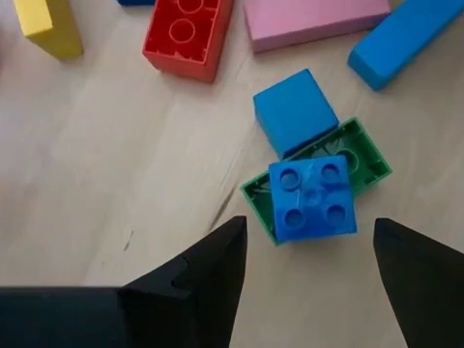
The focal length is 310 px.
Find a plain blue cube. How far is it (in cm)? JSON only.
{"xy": [294, 109], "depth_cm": 14.1}
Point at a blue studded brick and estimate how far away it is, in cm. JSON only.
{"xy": [312, 197], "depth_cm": 12.3}
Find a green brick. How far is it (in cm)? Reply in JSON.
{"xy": [373, 159], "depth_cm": 14.6}
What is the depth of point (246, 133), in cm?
16.9
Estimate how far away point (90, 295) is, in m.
0.035
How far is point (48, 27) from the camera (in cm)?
14.7
